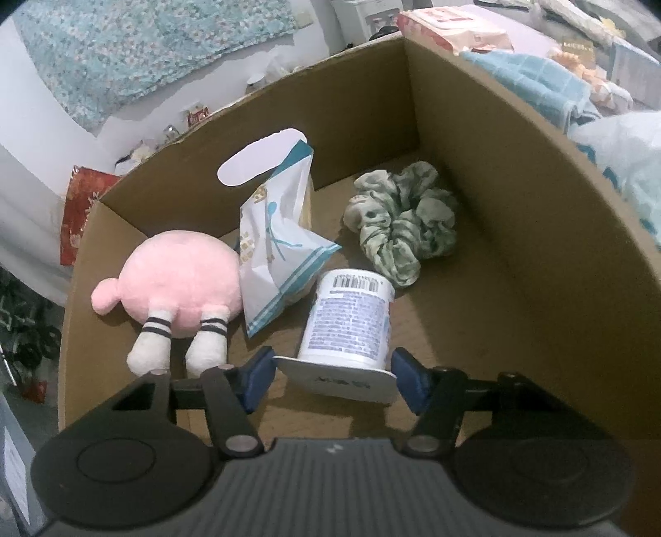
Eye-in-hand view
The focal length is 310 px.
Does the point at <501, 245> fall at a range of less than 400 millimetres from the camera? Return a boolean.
True
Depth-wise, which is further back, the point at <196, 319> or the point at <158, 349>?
The point at <196, 319>
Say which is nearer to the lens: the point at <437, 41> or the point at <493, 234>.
The point at <493, 234>
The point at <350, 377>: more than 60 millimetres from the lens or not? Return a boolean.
True
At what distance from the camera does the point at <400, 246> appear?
192 millimetres
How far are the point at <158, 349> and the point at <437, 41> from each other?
448 millimetres
